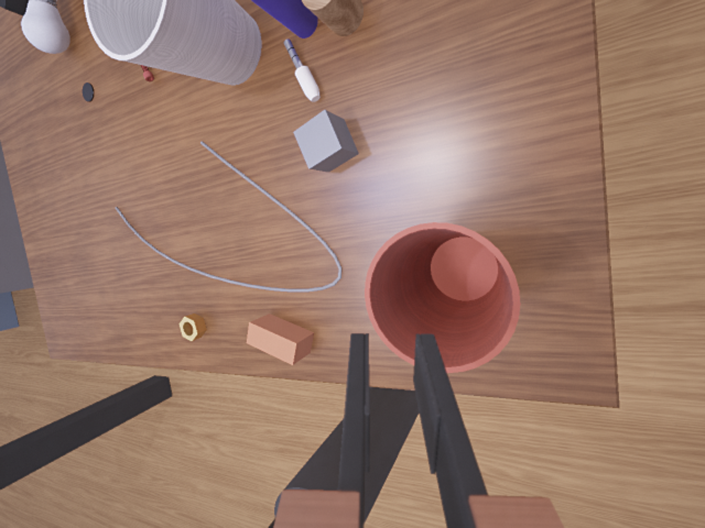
depth of the block at [280, 338]
I need it in centimeters.
=> ~31.8 cm.
camera to the plug at [303, 74] distance pls
I need it in centimeters.
=> ~28.9 cm.
Taking depth into account, what's the distance between the block at [280, 338] and the cylinder at [337, 14] in centimeters?
=> ~26.3 cm.
Work out how much farther the surface at [116, 321] lies from the camera than the cube at [325, 142] does. I need it in centimeters.
=> ~21.2 cm.
